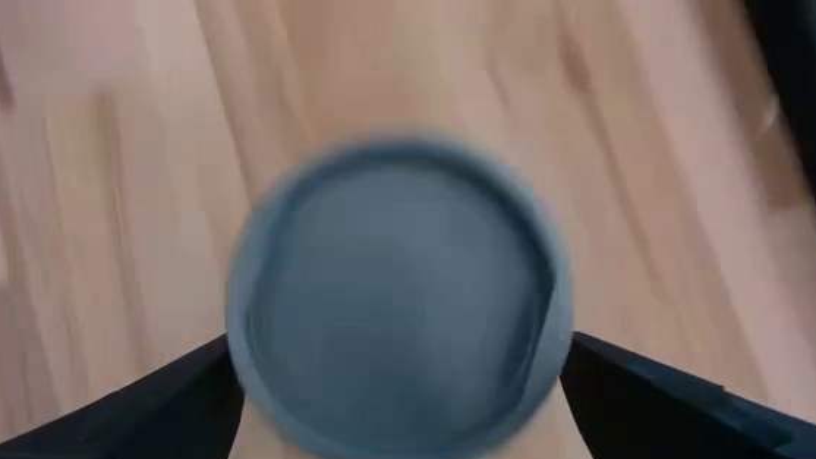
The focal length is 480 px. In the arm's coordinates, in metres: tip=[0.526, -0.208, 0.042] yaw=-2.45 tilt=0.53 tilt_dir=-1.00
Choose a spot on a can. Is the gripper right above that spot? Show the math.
Can: at (399, 299)
Spot straight below the gripper: (412, 347)
Offset right in the image ≈ -0.005 m
Offset up in the image ≈ 0.009 m
Image right, in the arm's axes = (cos(yaw), sin(yaw)) = (cos(-2.45), sin(-2.45)) = (-0.770, -0.638)
Image up, in the arm's axes = (-sin(yaw), cos(yaw)) = (0.638, -0.770)
Move = offset right × image right + offset up × image up = -0.005 × (-0.770, -0.638) + 0.009 × (0.638, -0.770) = (0.010, -0.004) m
Goal = tip + move = (0.526, -0.208) + (0.010, -0.004) = (0.536, -0.212) m
Length of the move = √(0.010² + (-0.004)²) = 0.011 m
Lined up (within 0.02 m)? 0.011 < 0.02, so yes
